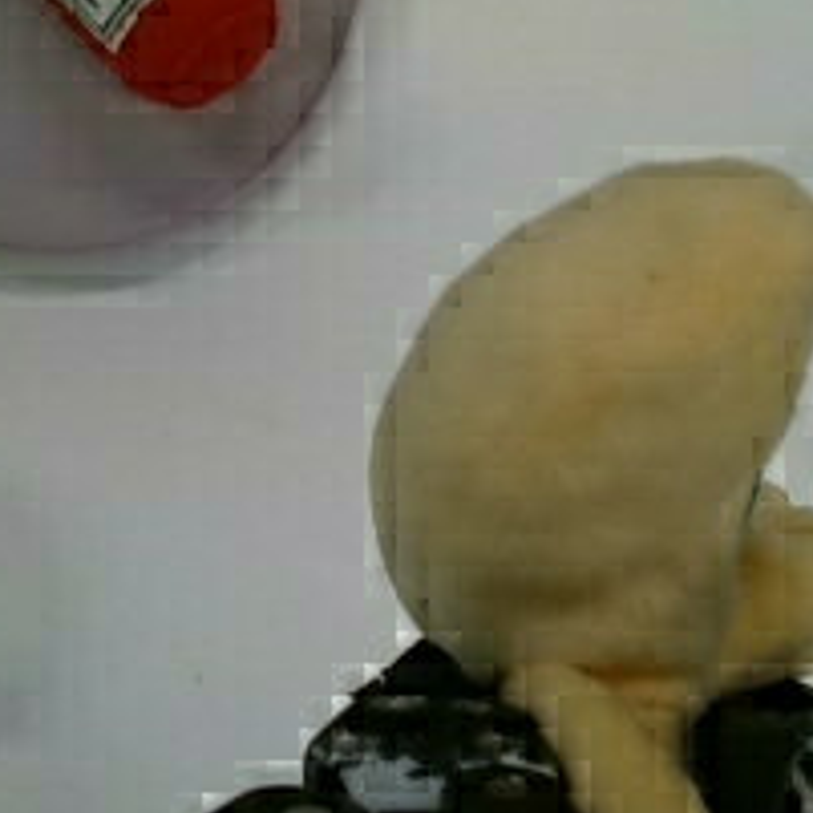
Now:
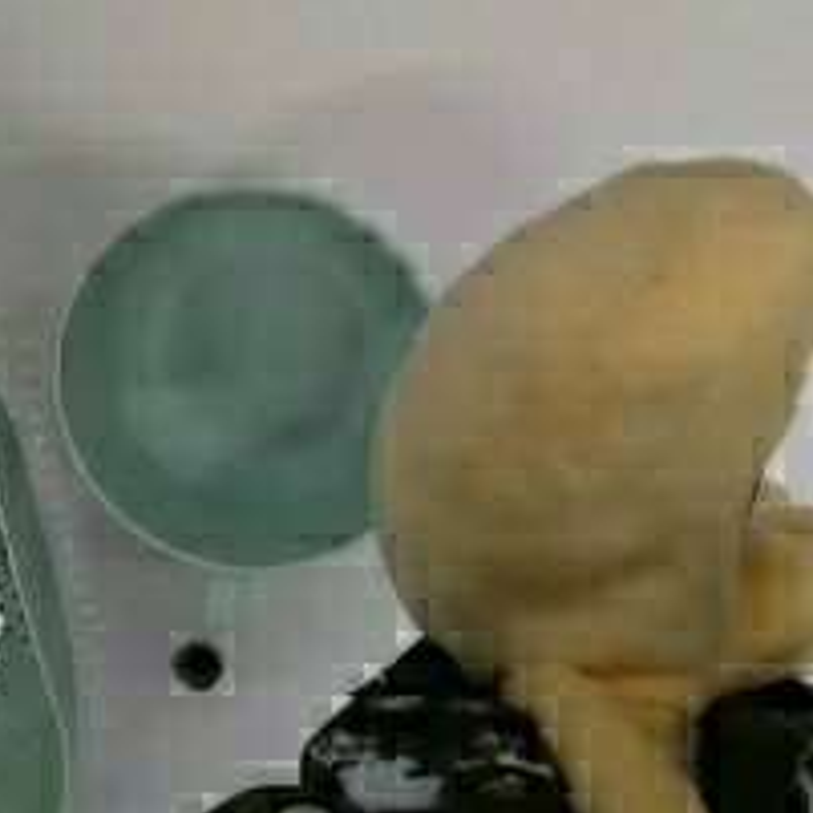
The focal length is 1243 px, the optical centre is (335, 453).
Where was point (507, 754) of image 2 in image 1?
on the gripper
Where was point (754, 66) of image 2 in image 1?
out of view
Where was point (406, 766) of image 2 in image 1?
on the gripper
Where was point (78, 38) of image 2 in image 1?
out of view
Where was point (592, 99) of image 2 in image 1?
out of view
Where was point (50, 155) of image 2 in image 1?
out of view
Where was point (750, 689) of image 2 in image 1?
on the gripper
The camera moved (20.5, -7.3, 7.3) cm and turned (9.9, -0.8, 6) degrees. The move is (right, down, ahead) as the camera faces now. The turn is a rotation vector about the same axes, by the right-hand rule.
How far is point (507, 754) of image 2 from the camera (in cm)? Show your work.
Same point in image 1: it moves with the camera, so can't triangulate
Estimated depth ≈ 12.2 cm
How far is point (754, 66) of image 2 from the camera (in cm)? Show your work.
Same point in image 1: out of view, so can't triangulate
Estimated depth ≈ 47.2 cm
